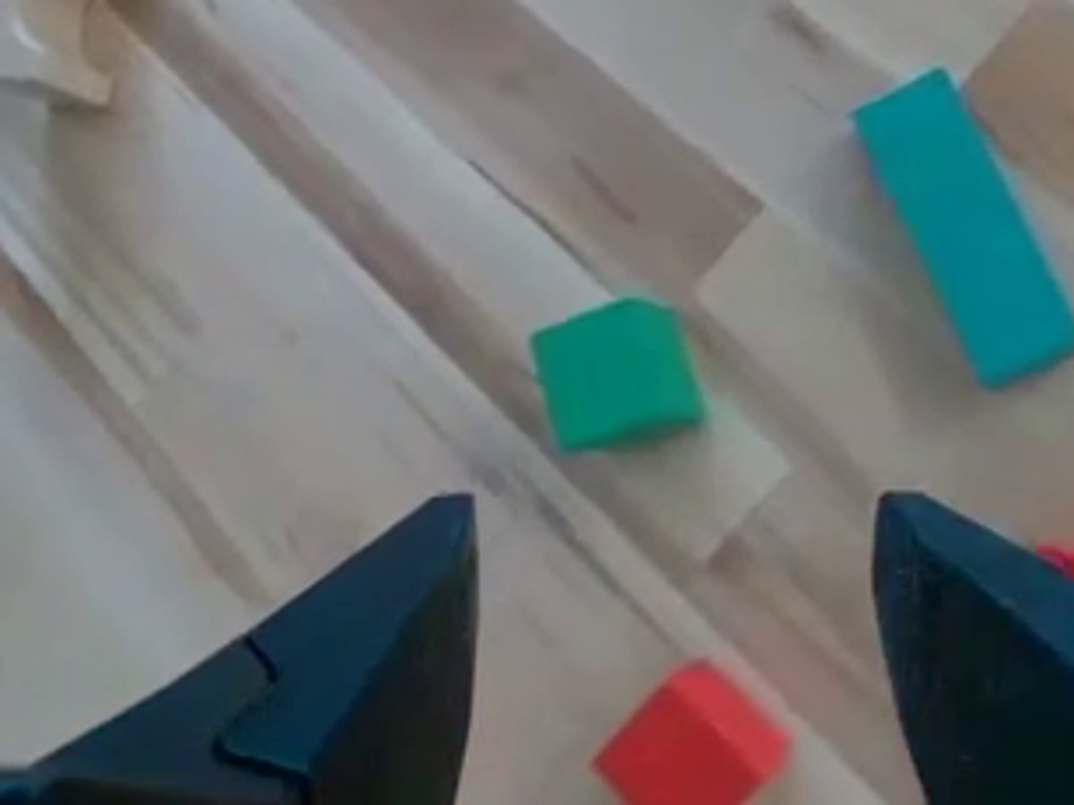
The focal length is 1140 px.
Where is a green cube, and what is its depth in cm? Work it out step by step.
Position in the image: (617, 379)
Edge pixels: (546, 392), (687, 353)
Size in the image = sqrt((687 - 546)^2 + (392 - 353)^2) = 146 px
Real size: about 3.7 cm
Distance = focal length * real size / size in the image = 1140 * 3.7 / 146 = 28.9 cm
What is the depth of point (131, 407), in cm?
36.3
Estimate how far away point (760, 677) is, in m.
0.281
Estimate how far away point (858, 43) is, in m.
0.289
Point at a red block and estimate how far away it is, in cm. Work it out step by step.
Position in the image: (687, 761)
Edge pixels: (642, 710), (740, 804)
Size in the image = sqrt((740 - 642)^2 + (804 - 710)^2) = 136 px
Real size: about 3.0 cm
Distance = focal length * real size / size in the image = 1140 * 3.0 / 136 = 25.1 cm
